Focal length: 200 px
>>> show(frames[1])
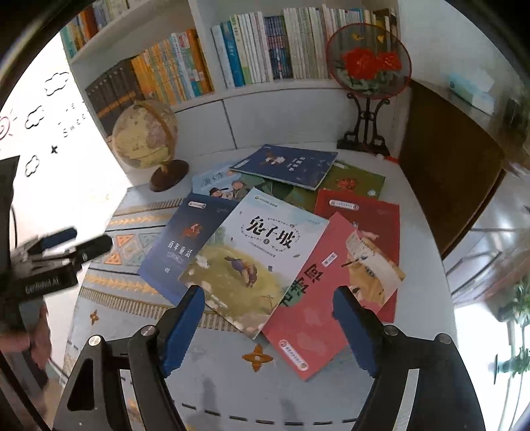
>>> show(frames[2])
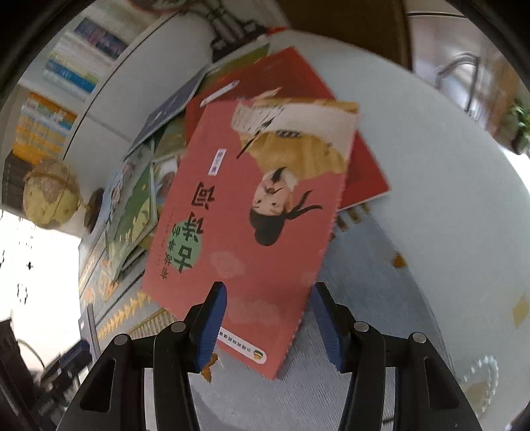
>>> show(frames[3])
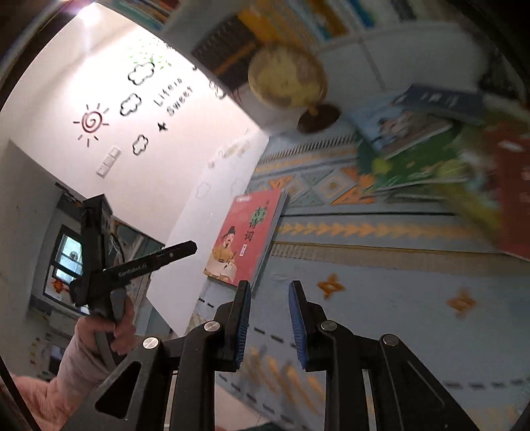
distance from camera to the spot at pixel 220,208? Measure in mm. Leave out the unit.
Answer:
606
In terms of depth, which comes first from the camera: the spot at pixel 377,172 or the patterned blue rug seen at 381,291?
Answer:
patterned blue rug seen at 381,291
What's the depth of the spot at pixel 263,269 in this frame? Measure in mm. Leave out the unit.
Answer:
378
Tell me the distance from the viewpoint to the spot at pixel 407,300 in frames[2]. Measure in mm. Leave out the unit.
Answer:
101
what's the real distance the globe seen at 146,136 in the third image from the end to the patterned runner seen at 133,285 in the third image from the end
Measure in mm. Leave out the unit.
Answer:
340
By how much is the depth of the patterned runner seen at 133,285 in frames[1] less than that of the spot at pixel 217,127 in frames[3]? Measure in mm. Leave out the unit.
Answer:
1431
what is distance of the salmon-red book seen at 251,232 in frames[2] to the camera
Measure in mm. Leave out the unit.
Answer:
152
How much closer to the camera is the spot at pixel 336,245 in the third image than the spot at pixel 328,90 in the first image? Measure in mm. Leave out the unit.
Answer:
108
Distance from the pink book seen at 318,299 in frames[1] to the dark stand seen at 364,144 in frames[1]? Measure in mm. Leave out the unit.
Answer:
450
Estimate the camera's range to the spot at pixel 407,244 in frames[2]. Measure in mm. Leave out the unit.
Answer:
110
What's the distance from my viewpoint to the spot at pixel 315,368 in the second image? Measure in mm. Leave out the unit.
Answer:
117
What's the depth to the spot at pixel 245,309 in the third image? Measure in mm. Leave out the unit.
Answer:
98
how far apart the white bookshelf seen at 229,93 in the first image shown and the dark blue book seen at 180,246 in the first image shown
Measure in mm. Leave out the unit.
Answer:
413
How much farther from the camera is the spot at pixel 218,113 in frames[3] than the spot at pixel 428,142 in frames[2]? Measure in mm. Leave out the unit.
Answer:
1686
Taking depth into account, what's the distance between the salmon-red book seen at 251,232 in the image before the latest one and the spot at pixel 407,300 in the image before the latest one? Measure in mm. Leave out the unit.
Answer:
120
